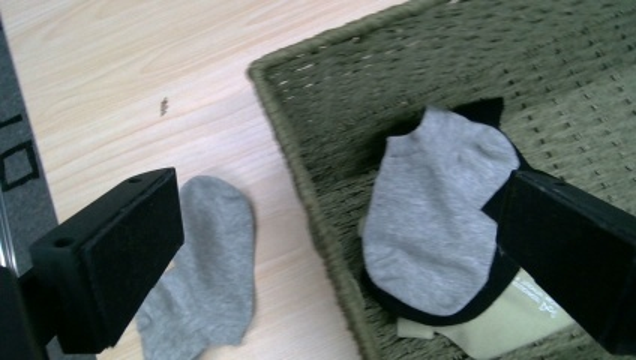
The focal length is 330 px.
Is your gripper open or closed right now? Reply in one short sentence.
My gripper is open.
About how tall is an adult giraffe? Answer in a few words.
About 5 metres
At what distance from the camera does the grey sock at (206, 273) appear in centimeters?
24.5 centimeters
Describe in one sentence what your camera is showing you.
A grey sock lies on a light wooden surface beside a green woven basket that holds another grey sock on top of some black and pale fabric.
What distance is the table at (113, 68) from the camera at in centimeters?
28.0 centimeters
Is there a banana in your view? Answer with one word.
No
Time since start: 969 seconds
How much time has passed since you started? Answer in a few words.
969 seconds
